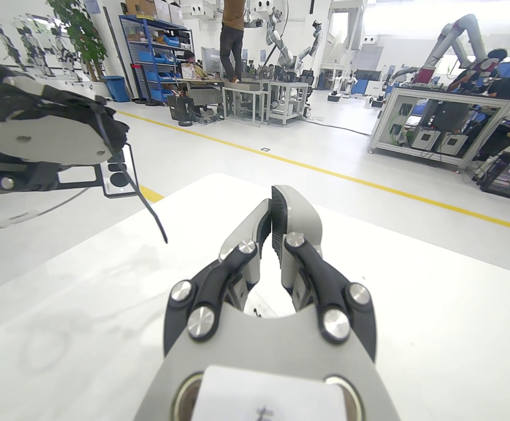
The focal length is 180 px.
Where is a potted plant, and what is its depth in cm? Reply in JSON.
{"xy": [82, 32], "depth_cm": 348.6}
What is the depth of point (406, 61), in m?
4.843
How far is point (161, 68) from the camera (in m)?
3.973
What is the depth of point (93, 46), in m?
3.655
